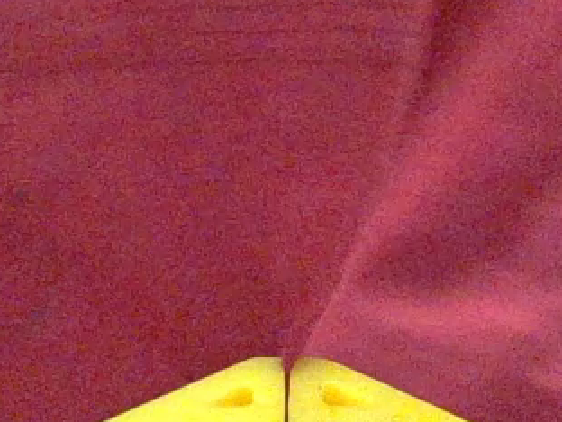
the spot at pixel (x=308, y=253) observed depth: 176 millimetres.
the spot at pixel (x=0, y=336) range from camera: 169 millimetres.
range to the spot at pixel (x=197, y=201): 172 millimetres.
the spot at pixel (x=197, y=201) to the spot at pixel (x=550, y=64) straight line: 101 millimetres.
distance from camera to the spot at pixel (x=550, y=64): 187 millimetres.
